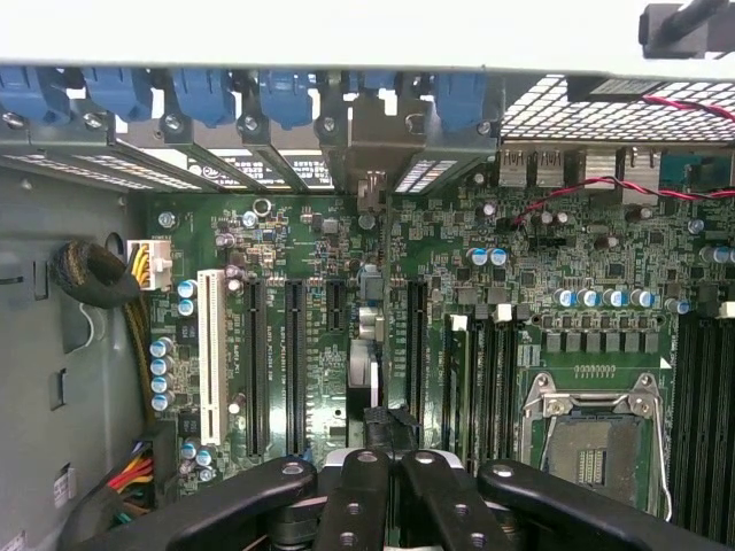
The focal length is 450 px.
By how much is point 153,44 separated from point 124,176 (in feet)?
0.360

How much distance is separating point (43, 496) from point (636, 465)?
0.276m

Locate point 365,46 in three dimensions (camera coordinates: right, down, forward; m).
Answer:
(0.000, -0.040, 0.077)

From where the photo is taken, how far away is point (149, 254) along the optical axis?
8.04 inches

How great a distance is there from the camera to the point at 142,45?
76mm

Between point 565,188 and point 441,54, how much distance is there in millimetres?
145

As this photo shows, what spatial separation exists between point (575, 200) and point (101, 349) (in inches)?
9.37

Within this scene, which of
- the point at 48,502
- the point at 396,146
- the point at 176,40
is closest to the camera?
the point at 176,40

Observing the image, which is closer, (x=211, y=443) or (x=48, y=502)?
(x=48, y=502)

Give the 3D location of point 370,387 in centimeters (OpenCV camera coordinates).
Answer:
(0.1, 3.7, 15.9)

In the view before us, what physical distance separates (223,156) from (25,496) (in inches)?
5.40

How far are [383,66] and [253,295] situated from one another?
16.7 cm

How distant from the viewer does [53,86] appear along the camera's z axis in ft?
0.351

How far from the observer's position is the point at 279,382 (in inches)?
9.16

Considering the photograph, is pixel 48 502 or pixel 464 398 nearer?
pixel 48 502

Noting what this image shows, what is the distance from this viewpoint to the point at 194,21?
0.248ft

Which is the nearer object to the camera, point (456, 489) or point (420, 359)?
point (456, 489)

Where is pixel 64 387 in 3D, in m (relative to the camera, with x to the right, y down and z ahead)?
(-0.118, 0.042, 0.175)

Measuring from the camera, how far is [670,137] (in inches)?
7.38

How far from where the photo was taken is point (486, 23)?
0.077 metres

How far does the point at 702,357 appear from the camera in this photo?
236mm

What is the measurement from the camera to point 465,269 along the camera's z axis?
0.758 ft

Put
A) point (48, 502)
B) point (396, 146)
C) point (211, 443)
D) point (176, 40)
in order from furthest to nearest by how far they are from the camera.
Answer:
point (211, 443), point (48, 502), point (396, 146), point (176, 40)
